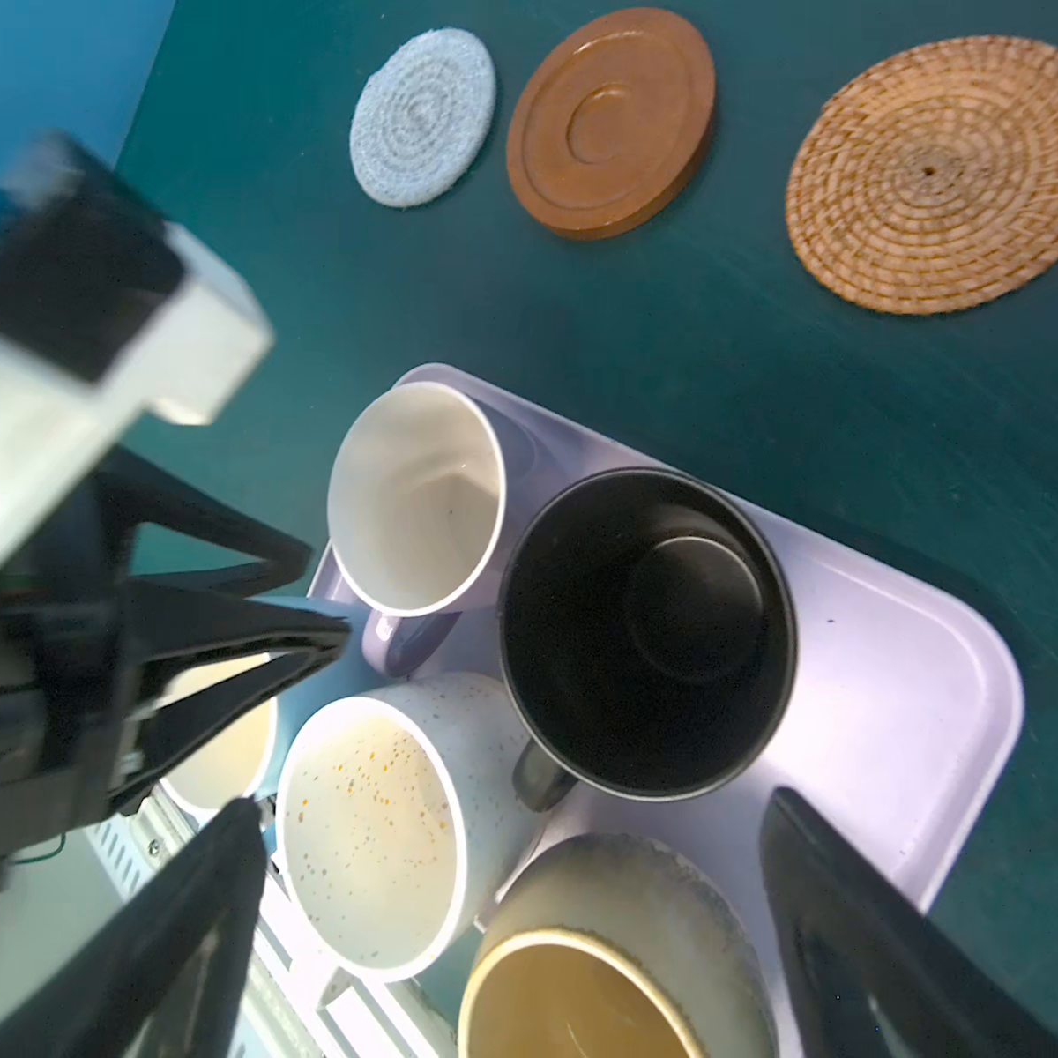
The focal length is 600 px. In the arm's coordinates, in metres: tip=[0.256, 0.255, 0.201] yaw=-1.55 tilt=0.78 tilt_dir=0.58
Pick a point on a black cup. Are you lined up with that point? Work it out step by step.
Black cup: at (644, 592)
Spot straight below the gripper: (690, 682)
Gap right in the image ≈ -0.018 m
Gap up in the image ≈ 0.035 m
Image right, in the arm's axes = (cos(yaw), sin(yaw)) = (cos(-1.55), sin(-1.55)) = (0.021, -1.000)
Image up, in the arm's axes = (-sin(yaw), cos(yaw)) = (1.000, 0.021)
Move = gap right · image right + gap up · image up = -0.018 · (0.021, -1.000) + 0.035 · (1.000, 0.021) = (0.035, 0.019) m
Target = tip + move = (0.256, 0.255) + (0.035, 0.019) = (0.291, 0.274) m
Length of the move = √(0.035² + 0.019²) = 0.040 m
Lined up (within 0.02 m)? 0.040 ≥ 0.02, so no
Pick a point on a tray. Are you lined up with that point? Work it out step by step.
Tray: at (903, 721)
Spot straight below the gripper: (690, 682)
Gap right in the image ≈ 0.075 m
Gap up in the image ≈ -0.011 m
Image right, in the arm's axes = (cos(yaw), sin(yaw)) = (cos(-1.55), sin(-1.55)) = (0.021, -1.000)
Image up, in the arm's axes = (-sin(yaw), cos(yaw)) = (1.000, 0.021)
Move = gap right · image right + gap up · image up = 0.075 · (0.021, -1.000) + (-0.011) · (1.000, 0.021) = (-0.009, -0.075) m
Target = tip + move = (0.256, 0.255) + (-0.009, -0.075) = (0.247, 0.180) m
Length of the move = √((-0.009)² + (-0.075)²) = 0.076 m
Lined up (within 0.02 m)? 0.076 ≥ 0.02, so no
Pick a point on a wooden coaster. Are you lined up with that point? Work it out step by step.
Wooden coaster: at (949, 182)
Spot straight below the gripper: (690, 682)
Gap right in the image ≈ 0.110 m
Gap up in the image ≈ 0.185 m
Image right, in the arm's axes = (cos(yaw), sin(yaw)) = (cos(-1.55), sin(-1.55)) = (0.021, -1.000)
Image up, in the arm's axes = (-sin(yaw), cos(yaw)) = (1.000, 0.021)
Move = gap right · image right + gap up · image up = 0.110 · (0.021, -1.000) + 0.185 · (1.000, 0.021) = (0.187, -0.106) m
Target = tip + move = (0.256, 0.255) + (0.187, -0.106) = (0.443, 0.149) m
Length of the move = √(0.187² + (-0.106)²) = 0.215 m
Lined up (within 0.02 m)? 0.215 ≥ 0.02, so no
